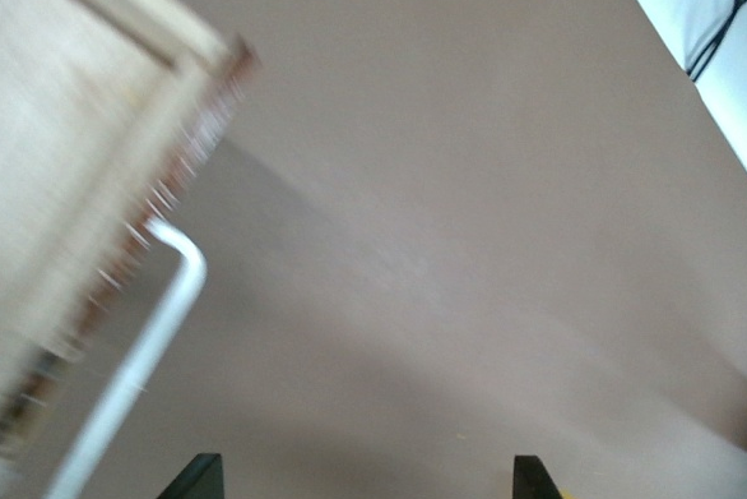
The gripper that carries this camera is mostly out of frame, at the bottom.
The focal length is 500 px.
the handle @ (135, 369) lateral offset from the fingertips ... 190 mm left
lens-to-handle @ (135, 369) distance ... 373 mm
